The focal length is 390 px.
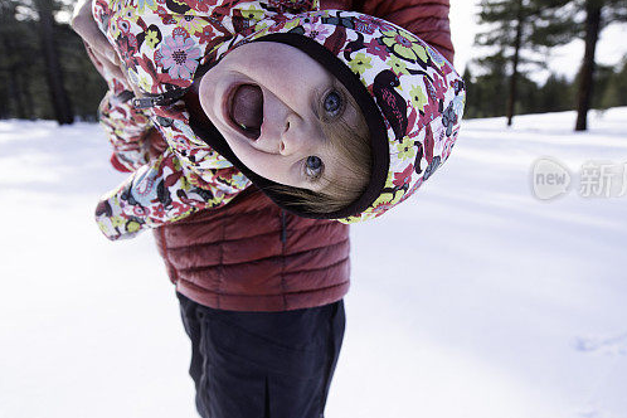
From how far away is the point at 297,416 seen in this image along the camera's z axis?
924 mm

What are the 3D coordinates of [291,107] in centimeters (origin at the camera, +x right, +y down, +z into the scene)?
(-3, -14, 53)

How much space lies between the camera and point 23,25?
11828 millimetres

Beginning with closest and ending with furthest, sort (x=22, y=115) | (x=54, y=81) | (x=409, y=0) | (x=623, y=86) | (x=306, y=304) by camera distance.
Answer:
(x=409, y=0)
(x=306, y=304)
(x=54, y=81)
(x=22, y=115)
(x=623, y=86)

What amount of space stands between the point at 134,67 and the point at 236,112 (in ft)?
0.94

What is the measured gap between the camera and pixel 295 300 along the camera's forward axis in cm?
88

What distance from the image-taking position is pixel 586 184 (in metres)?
3.80

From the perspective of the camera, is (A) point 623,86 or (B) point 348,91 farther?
(A) point 623,86

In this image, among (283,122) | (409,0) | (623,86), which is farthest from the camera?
(623,86)

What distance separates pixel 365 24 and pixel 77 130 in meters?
9.33

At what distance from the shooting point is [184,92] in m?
0.68

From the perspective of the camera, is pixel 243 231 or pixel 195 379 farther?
pixel 195 379

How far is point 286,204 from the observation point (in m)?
0.70

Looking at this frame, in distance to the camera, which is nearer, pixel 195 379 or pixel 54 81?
pixel 195 379

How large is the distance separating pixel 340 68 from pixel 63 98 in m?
11.4

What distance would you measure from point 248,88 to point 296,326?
1.80ft

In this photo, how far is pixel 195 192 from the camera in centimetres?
80

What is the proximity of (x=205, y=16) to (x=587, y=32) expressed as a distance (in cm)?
1159

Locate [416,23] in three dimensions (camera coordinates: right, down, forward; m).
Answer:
(0.21, -0.38, 0.76)

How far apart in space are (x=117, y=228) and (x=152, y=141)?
22 cm

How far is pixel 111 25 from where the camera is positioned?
2.27 ft

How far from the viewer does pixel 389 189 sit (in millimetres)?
594

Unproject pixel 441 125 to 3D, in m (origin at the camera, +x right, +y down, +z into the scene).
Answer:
(0.20, -0.13, 0.61)
